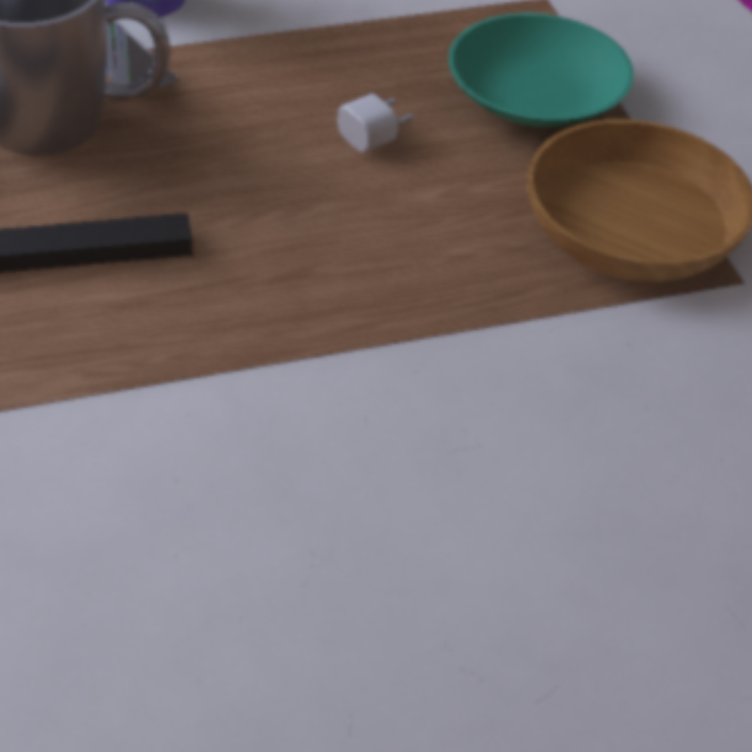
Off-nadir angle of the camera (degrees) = 44
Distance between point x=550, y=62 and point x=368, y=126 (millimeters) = 158
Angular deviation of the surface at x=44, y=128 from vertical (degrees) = 9
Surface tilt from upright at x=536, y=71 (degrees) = 88
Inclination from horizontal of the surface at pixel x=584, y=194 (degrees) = 0
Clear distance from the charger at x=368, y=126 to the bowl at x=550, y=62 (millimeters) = 36
